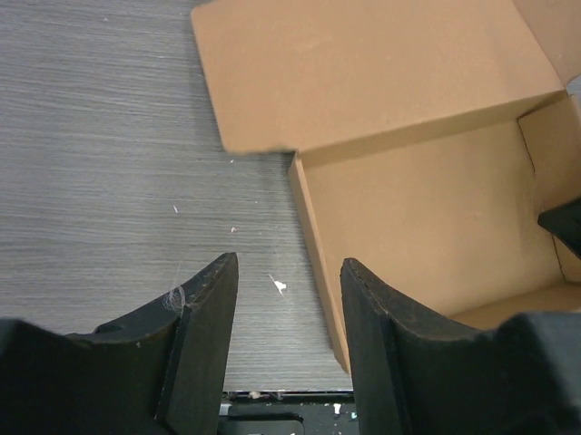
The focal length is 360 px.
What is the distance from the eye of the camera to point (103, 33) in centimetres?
33.4

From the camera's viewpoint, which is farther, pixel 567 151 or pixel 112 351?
pixel 567 151

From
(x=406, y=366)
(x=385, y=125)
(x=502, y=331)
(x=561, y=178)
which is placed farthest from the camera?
(x=561, y=178)

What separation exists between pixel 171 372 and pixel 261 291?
0.882ft

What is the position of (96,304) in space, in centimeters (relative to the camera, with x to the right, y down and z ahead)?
(-17.6, 7.8, 32.0)

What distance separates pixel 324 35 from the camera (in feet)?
1.028

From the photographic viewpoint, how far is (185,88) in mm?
339

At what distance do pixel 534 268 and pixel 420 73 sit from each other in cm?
23.4

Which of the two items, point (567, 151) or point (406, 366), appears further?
point (567, 151)

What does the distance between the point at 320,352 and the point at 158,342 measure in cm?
29.9

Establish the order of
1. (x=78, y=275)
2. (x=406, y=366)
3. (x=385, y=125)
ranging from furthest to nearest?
(x=78, y=275)
(x=385, y=125)
(x=406, y=366)

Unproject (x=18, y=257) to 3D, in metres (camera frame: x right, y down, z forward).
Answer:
(-0.245, 0.035, 0.315)

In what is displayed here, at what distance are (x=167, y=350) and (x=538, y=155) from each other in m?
0.416

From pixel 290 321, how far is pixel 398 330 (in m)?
0.276

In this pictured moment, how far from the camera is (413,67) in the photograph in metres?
0.311

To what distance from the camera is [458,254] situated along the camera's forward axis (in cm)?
35.8

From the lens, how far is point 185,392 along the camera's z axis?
0.078 metres

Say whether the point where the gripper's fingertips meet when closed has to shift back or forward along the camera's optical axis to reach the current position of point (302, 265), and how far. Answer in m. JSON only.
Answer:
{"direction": "forward", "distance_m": 0.192}

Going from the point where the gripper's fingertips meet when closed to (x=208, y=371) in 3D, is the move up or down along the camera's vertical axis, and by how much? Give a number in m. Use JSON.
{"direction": "down", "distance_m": 0.026}

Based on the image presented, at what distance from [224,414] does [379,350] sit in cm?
29.1

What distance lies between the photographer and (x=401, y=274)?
350 mm

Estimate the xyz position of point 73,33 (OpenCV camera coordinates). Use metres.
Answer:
(-0.206, -0.175, 0.331)

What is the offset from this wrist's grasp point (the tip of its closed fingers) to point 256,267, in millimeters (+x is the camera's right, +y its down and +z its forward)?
(-30, 29, 187)

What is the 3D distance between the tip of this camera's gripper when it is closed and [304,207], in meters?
0.149

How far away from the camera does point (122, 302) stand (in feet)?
1.057

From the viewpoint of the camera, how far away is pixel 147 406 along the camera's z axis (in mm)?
63

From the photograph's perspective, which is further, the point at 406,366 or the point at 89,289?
the point at 89,289
